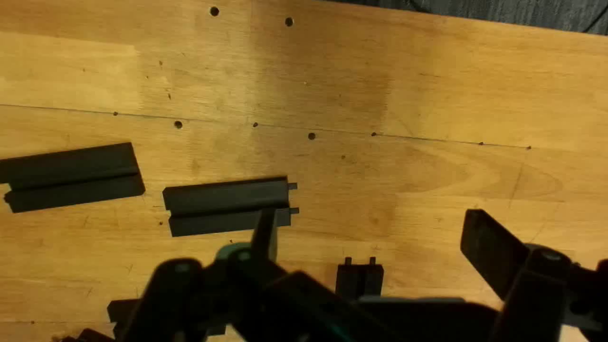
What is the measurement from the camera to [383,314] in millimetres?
89

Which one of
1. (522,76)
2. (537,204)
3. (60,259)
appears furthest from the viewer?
(537,204)

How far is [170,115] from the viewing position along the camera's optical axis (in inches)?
16.04

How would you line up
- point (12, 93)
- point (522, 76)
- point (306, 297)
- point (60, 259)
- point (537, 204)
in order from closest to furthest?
point (306, 297) < point (12, 93) < point (522, 76) < point (60, 259) < point (537, 204)

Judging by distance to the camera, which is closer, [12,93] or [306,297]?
[306,297]

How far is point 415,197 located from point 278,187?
0.613 ft

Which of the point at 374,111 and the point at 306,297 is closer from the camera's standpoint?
the point at 306,297

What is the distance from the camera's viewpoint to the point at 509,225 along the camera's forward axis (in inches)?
19.63

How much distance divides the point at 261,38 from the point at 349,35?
0.325 ft

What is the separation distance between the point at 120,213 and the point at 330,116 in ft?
0.957

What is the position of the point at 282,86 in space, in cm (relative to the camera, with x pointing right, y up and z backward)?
(-2.7, 10.2, -40.6)

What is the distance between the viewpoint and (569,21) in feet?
4.043

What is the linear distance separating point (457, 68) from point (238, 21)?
0.851 ft

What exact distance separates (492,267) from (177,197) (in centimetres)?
38.0

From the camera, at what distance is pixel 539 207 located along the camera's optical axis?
0.492 m

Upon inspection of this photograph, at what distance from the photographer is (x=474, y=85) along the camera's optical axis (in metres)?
0.424

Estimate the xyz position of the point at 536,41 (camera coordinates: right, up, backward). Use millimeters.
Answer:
(272, 156, -411)

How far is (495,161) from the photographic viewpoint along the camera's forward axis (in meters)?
0.461

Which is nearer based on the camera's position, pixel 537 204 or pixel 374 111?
pixel 374 111

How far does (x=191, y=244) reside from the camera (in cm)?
46.7

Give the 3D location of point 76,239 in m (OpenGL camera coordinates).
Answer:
(-0.295, -0.086, -0.450)

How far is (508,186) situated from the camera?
477mm

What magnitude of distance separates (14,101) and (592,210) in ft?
2.480
